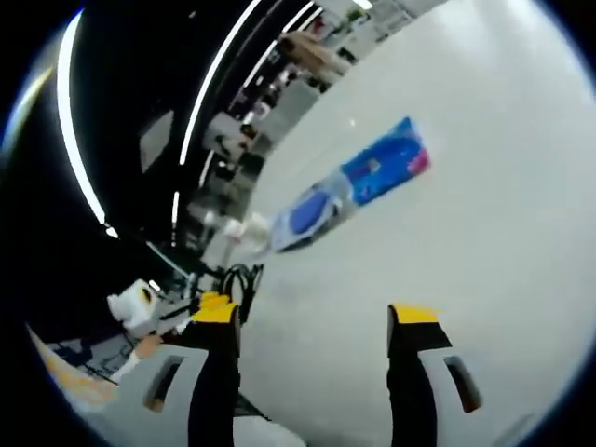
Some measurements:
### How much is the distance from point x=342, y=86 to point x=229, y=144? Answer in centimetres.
326.2

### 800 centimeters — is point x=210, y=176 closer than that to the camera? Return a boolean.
true

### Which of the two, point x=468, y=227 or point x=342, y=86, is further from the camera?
point x=342, y=86

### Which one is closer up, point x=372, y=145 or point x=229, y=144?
point x=372, y=145

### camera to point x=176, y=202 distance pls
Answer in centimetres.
429.7

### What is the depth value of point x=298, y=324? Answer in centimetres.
26.1

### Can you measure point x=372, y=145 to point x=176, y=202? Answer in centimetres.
537.6

